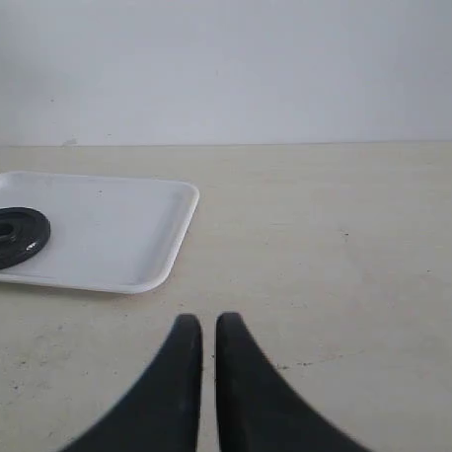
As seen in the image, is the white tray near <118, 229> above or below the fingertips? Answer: In the image, the white tray near <118, 229> is above the fingertips.
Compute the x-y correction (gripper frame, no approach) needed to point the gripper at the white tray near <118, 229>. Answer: Shift 9.2 centimetres left and 11.6 centimetres down.
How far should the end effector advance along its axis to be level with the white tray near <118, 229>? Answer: It's 36.5 centimetres.
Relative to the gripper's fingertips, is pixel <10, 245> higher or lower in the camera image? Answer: Pixel <10, 245> is higher in the camera image.
